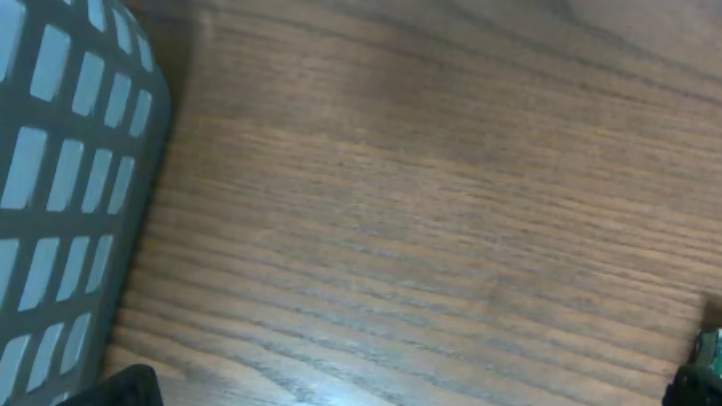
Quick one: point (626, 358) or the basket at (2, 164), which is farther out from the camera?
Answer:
Point (626, 358) lies farther out.
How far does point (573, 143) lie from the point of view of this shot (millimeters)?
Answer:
Close to 275 mm.
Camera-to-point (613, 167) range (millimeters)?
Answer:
I'd say 271 mm.
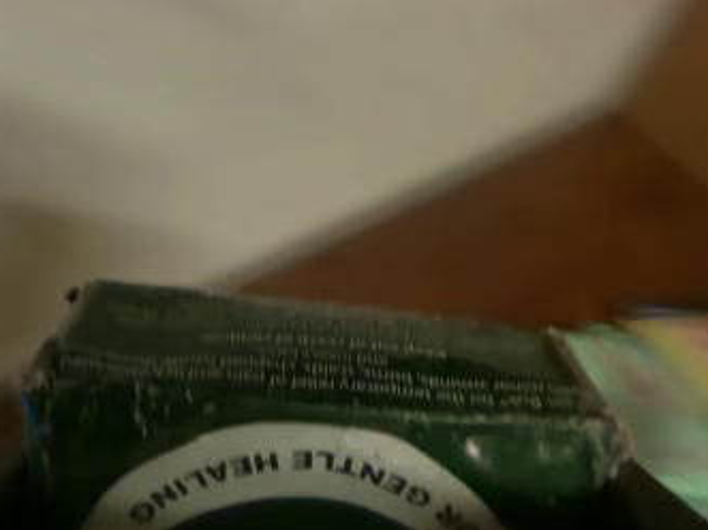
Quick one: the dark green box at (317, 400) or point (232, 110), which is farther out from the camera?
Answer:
Point (232, 110) lies farther out.
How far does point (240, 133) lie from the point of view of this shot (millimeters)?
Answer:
Close to 288 mm.
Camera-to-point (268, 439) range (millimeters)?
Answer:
I'd say 69 mm.
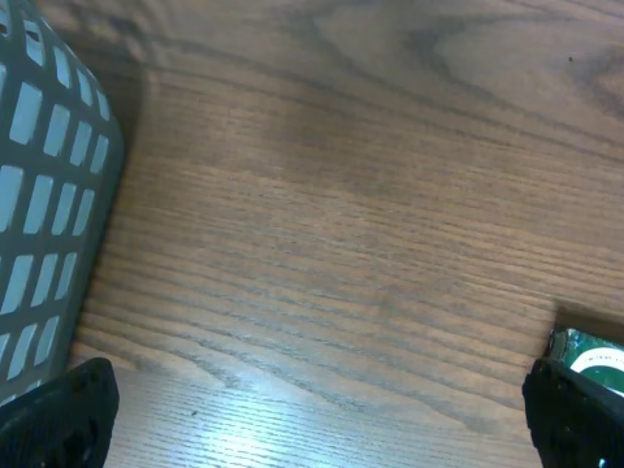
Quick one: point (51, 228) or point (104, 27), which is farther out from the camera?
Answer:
Point (104, 27) lies farther out.
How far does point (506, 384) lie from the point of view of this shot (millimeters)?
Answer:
Close to 273 mm.
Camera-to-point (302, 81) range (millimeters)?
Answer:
I'd say 290 mm.
